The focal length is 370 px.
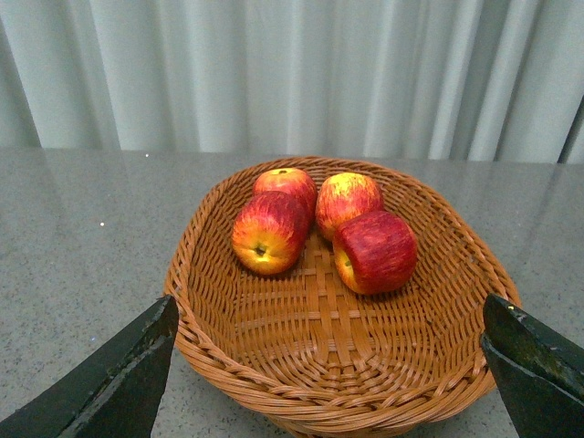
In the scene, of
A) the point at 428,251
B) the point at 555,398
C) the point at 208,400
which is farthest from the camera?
the point at 428,251

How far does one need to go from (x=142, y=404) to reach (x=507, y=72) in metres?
0.701

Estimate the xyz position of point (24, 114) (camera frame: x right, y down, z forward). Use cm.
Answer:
(-49.0, -20.1, 66.0)

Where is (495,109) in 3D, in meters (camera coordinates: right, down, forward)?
(0.350, -0.198, 0.621)

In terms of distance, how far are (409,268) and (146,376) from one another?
0.247 m

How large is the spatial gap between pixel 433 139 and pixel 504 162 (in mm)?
135

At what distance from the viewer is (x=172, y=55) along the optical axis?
62.0 centimetres

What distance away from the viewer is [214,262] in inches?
12.26

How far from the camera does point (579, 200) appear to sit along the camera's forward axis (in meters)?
0.528

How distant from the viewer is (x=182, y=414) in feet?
0.758

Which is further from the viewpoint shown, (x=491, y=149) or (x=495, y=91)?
(x=491, y=149)

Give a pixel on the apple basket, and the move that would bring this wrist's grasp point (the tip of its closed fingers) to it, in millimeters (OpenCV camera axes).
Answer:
(301, 401), offset (-4, 61, 66)

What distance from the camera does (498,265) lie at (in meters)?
0.263

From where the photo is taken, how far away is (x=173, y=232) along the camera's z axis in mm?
425

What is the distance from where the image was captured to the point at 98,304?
1.044ft

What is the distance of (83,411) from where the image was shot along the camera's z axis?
0.062 m

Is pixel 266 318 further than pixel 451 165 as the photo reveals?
No

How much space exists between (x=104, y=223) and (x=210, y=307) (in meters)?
0.252
